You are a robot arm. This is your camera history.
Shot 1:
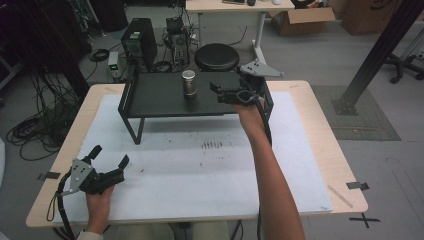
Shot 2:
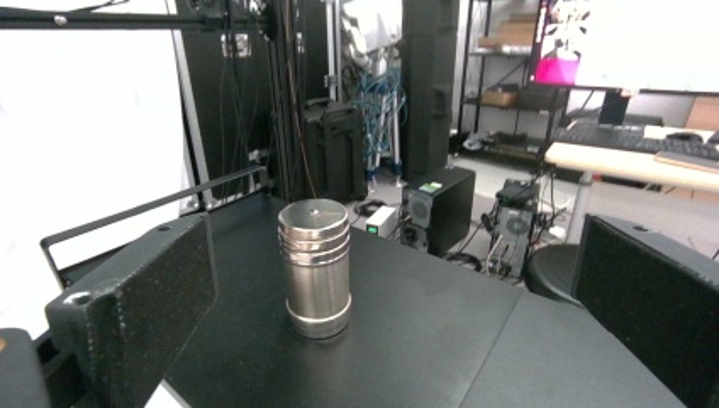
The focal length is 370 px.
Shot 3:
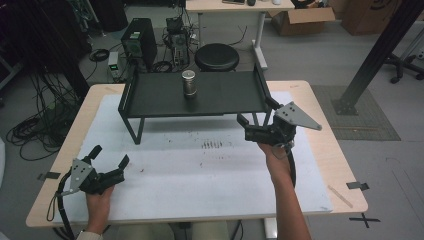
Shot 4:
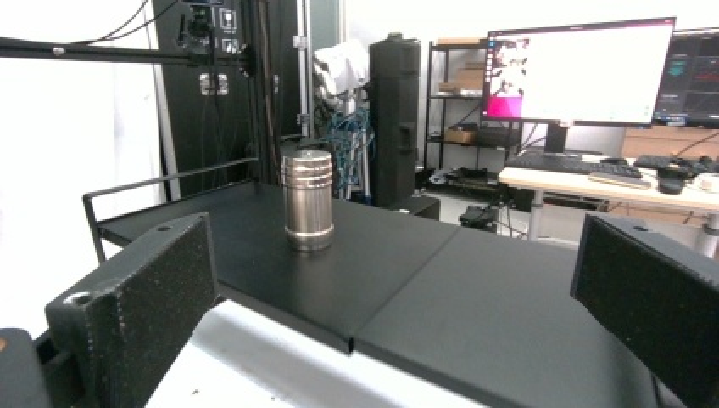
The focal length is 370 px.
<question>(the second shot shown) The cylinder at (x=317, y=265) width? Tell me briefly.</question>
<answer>Around 3.7 centimetres, I'd say.</answer>
